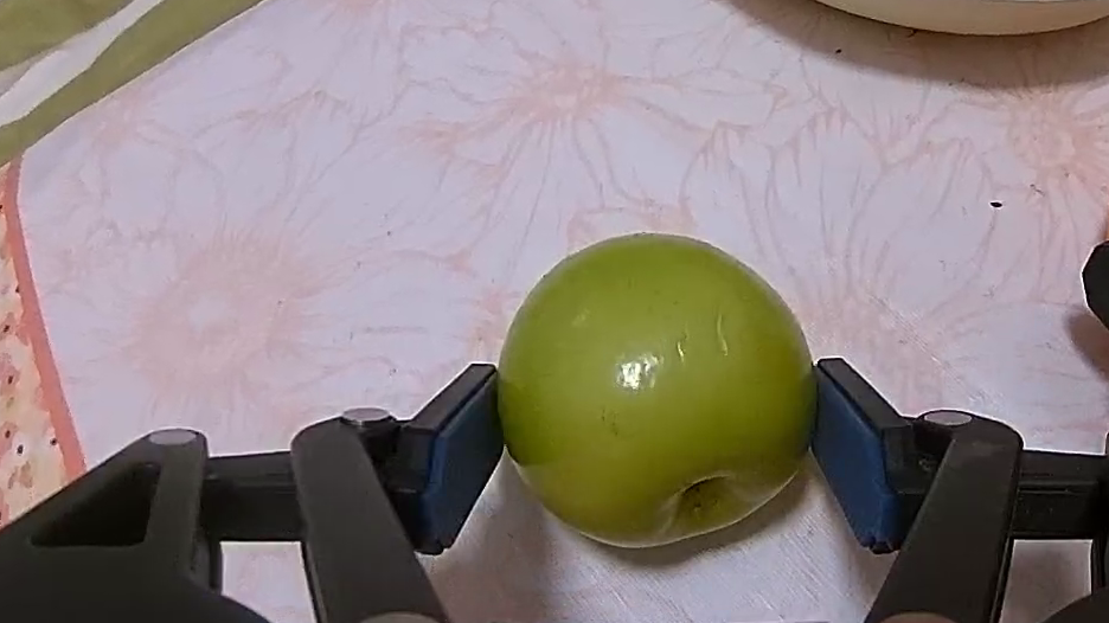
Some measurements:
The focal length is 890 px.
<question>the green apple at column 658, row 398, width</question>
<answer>Approximately 50 mm.</answer>
